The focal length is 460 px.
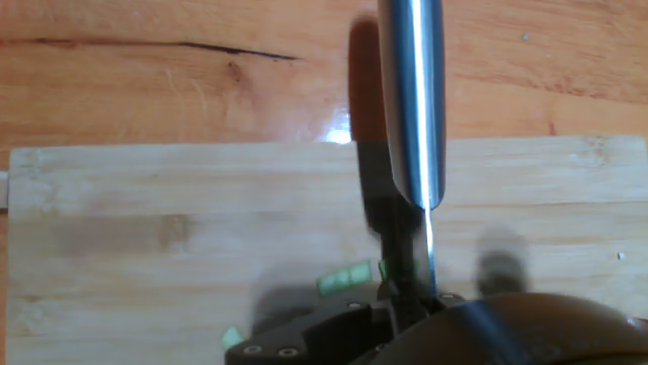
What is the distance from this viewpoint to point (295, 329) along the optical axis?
11.7 cm
